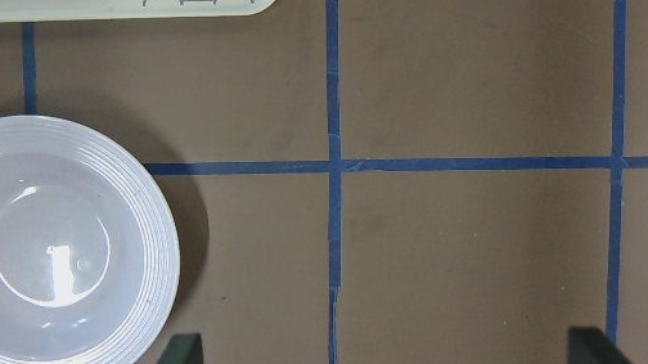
Where does the white round plate at (x=45, y=254) sit, left or right, with respect to the gripper? Tell me briefly. -> From what I can see, left.
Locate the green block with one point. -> I can't find the green block in this picture.
